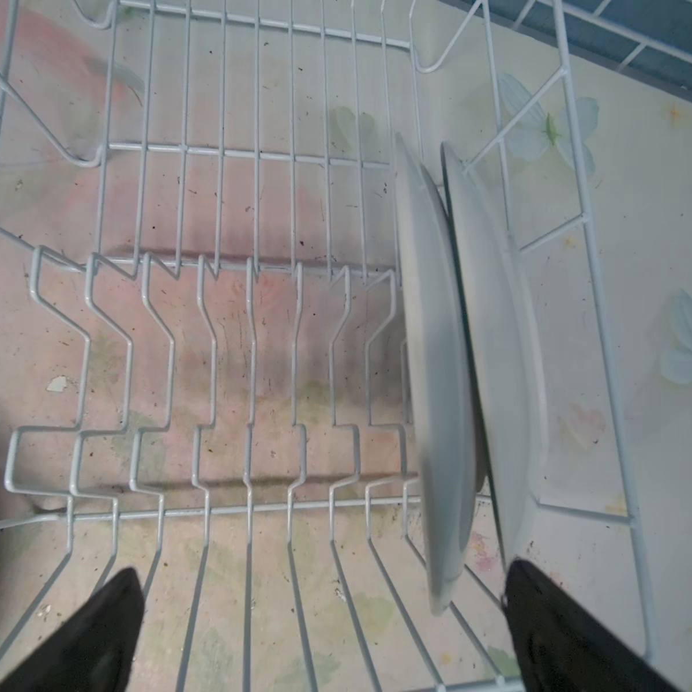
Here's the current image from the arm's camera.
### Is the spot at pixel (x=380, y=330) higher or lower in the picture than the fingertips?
In the picture, the spot at pixel (x=380, y=330) appears higher than the fingertips.

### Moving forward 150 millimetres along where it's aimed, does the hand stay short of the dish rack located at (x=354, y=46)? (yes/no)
yes

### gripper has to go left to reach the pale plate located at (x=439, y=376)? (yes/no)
no

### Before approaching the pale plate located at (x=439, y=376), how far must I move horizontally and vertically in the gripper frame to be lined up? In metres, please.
It's 0.035 metres right and 0.035 metres up.

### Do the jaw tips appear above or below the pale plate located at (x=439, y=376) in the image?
In the image, the jaw tips are below the pale plate located at (x=439, y=376).

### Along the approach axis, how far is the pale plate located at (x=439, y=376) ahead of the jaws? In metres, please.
0.035 metres in the pointing direction.

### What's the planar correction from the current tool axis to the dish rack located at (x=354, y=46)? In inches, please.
Move the gripper 1.4 inches right and 6.4 inches up.

